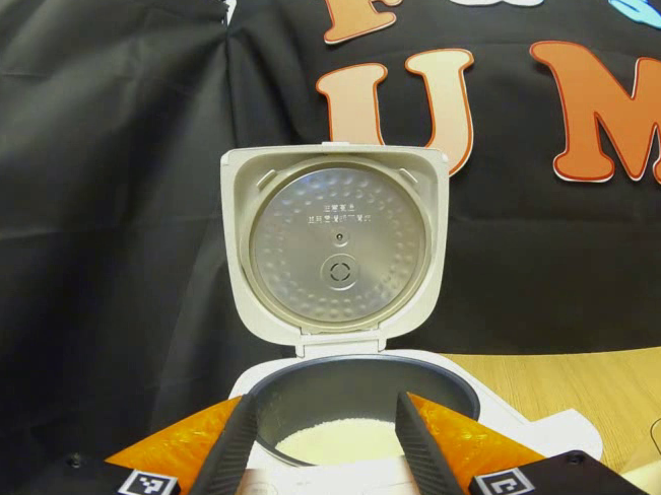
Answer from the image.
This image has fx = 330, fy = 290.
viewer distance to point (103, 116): 53 cm
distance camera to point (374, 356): 36 cm
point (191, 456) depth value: 8 cm
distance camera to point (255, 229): 35 cm
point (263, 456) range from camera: 18 cm
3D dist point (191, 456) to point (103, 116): 76 cm
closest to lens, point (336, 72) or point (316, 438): point (316, 438)
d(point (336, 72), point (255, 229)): 57 cm
